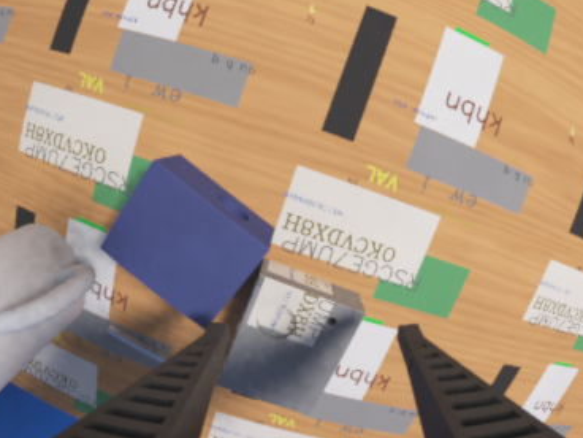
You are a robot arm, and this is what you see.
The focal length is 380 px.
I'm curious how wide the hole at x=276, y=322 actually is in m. 0.02
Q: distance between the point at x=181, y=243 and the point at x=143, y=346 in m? 0.09
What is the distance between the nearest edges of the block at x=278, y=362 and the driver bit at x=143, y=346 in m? 0.02
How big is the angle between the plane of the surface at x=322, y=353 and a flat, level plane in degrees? 0
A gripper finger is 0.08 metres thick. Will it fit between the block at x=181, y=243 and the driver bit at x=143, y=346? no
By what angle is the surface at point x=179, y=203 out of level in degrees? 0
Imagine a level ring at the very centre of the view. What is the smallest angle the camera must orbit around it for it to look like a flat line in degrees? 77
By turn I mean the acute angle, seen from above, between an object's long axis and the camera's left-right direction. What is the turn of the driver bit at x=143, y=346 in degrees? 28
